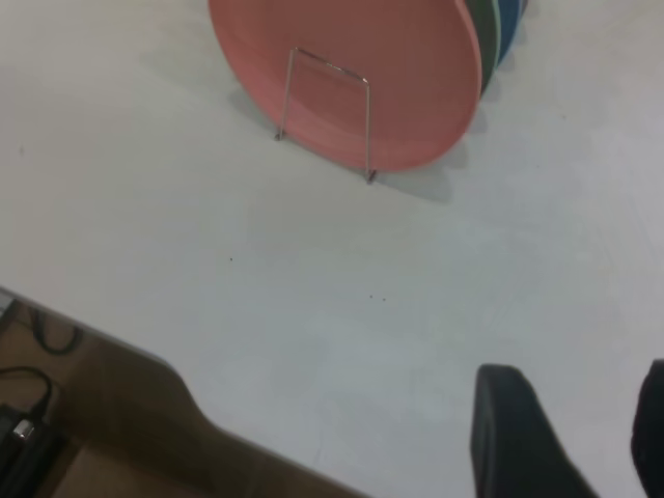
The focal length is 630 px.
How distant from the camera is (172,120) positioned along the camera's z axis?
0.514m

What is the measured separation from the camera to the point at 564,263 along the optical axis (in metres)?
0.468

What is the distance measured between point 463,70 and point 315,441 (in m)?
0.251

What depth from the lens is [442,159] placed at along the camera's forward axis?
507mm

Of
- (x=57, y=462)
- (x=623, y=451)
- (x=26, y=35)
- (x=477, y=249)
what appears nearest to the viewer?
(x=623, y=451)

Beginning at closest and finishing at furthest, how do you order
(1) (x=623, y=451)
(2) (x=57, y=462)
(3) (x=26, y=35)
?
1. (1) (x=623, y=451)
2. (3) (x=26, y=35)
3. (2) (x=57, y=462)

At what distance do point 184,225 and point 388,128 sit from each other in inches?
6.65

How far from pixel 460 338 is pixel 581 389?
85 mm

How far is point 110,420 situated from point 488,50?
3.655ft

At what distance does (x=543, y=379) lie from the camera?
427 mm

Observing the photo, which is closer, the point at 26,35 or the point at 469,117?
the point at 469,117

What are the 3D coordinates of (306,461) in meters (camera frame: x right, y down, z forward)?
(-0.012, 0.130, 0.398)

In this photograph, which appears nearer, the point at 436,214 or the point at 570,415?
the point at 570,415

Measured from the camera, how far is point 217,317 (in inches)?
17.25

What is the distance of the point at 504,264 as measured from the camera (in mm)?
465

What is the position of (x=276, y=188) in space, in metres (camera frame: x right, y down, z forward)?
(-0.039, -0.051, 0.488)

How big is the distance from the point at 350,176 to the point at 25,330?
3.573 feet

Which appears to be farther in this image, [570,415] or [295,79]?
[295,79]

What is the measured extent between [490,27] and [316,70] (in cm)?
13.6

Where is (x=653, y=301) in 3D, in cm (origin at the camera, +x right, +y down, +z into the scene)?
(23.4, 3.4, 45.6)

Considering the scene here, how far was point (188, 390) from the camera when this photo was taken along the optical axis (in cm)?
41.5

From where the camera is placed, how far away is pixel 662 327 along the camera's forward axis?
448 millimetres

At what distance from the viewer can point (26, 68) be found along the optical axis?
20.95 inches
